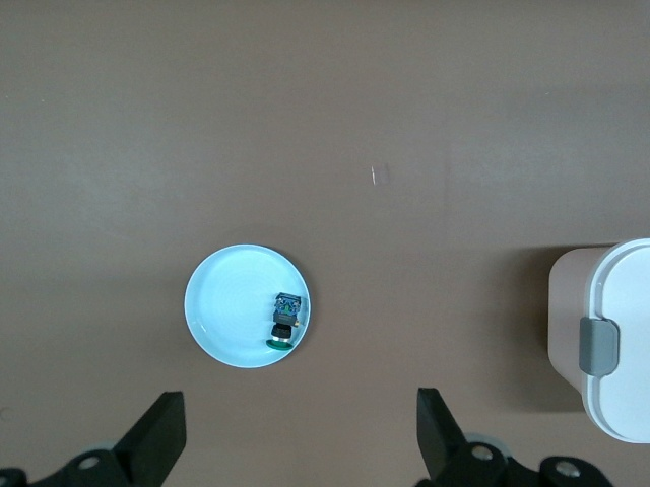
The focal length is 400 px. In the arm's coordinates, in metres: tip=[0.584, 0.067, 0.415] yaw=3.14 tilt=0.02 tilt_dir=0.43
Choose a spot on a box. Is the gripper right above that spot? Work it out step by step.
Box: pixel (608, 344)
Going straight down, the gripper lands at: (328, 261)
Gap right in the picture ≈ 0.313 m
Gap up in the picture ≈ -0.079 m
Picture right, in the arm's axes = (cos(yaw), sin(yaw)) = (cos(3.14), sin(3.14)) = (-1.000, 0.002)
Picture up, in the arm's axes = (-sin(yaw), cos(yaw)) = (-0.002, -1.000)
Move = gap right × picture right + gap up × picture up = 0.313 × (-1.000, 0.002) + (-0.079) × (-0.002, -1.000) = (-0.313, 0.080) m
Goal = tip + move = (0.584, 0.067) + (-0.313, 0.080) = (0.271, 0.147) m
Distance to move = √((-0.313)² + 0.080²) = 0.323 m
Lined up (within 0.02 m)? 0.323 ≥ 0.02, so no
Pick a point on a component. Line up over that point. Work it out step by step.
Component: pixel (283, 319)
Going straight down, the gripper lands at: (328, 261)
Gap right in the picture ≈ -0.065 m
Gap up in the picture ≈ -0.077 m
Picture right, in the arm's axes = (cos(yaw), sin(yaw)) = (cos(3.14), sin(3.14)) = (-1.000, 0.002)
Picture up, in the arm's axes = (-sin(yaw), cos(yaw)) = (-0.002, -1.000)
Move = gap right × picture right + gap up × picture up = -0.065 × (-1.000, 0.002) + (-0.077) × (-0.002, -1.000) = (0.065, 0.077) m
Goal = tip + move = (0.584, 0.067) + (0.065, 0.077) = (0.649, 0.144) m
Distance to move = √(0.065² + 0.077²) = 0.101 m
Lined up before moving (within 0.02 m)? 0.101 ≥ 0.02, so no
